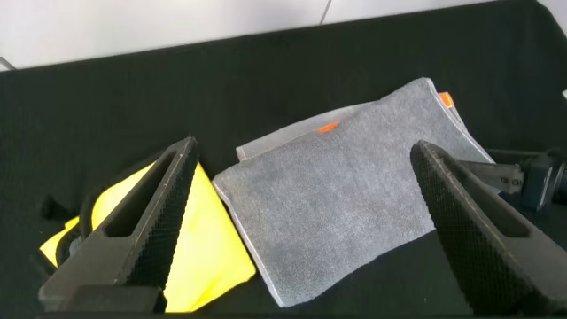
### Need depth of the surface at column 509, row 144 from the camera.
A: 1.109 meters
B: 0.678 meters
C: 1.813 meters
D: 0.415 meters
D

### Need depth of the surface at column 479, row 165 from the camera.
A: 1.370 meters
B: 0.338 meters
C: 0.680 meters
B

### Need depth of the surface at column 134, row 175 from the camera.
A: 0.150 meters
B: 0.287 meters
B

### Need depth of the surface at column 200, row 35 from the camera.
A: 1.009 meters
B: 0.380 meters
C: 0.619 meters
B

### Need depth of the surface at column 197, row 78 from the camera.
A: 0.220 meters
B: 0.373 meters
B

### Need depth of the surface at column 221, row 190 from the camera.
A: 0.321 meters
B: 1.910 meters
C: 0.582 meters
D: 1.054 meters
A

